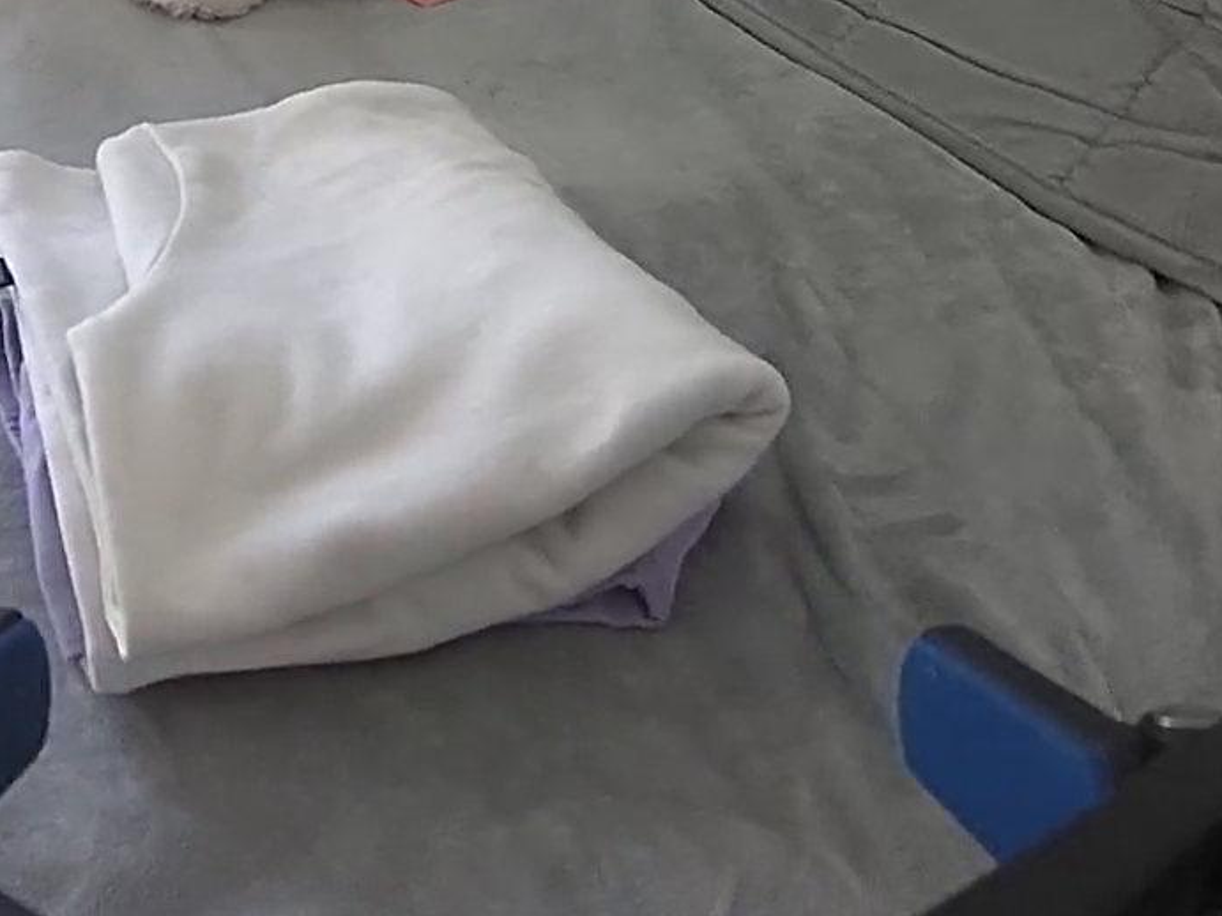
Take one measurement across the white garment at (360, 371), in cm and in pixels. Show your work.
Physical size ≈ 16.4 cm
Edge pixels: (44, 434), (687, 306)
Size in the image = sqrt((687 - 44)^2 + (434 - 306)^2) = 656 px
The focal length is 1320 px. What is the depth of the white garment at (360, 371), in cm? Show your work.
Depth = focal length * physical size / size in the image = 1320 * 16.4 / 656 = 33.0 cm
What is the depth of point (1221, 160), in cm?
44.9
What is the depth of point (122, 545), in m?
0.277
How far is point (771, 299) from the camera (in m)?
0.451
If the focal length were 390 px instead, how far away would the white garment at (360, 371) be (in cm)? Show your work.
Depth = focal length * physical size / size in the image = 390 * 16.4 / 656 = 9.7 cm
